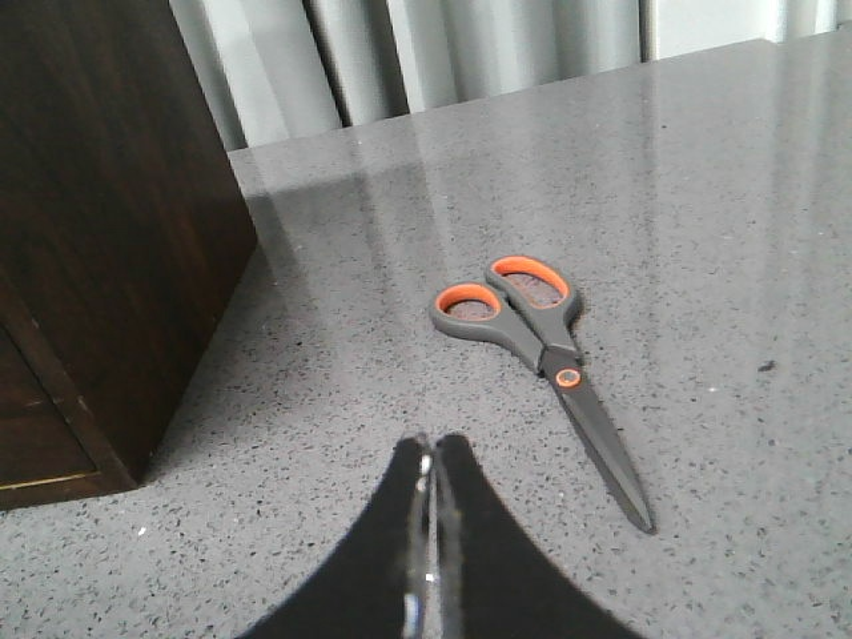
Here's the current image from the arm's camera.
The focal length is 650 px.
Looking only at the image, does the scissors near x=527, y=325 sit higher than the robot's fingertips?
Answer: Yes.
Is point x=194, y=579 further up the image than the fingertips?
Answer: No.
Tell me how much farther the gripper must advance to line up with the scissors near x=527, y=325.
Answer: 22 cm.
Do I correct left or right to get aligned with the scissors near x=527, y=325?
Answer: Right.
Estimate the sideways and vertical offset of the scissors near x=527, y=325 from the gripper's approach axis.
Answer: Right: 5 cm and down: 6 cm.
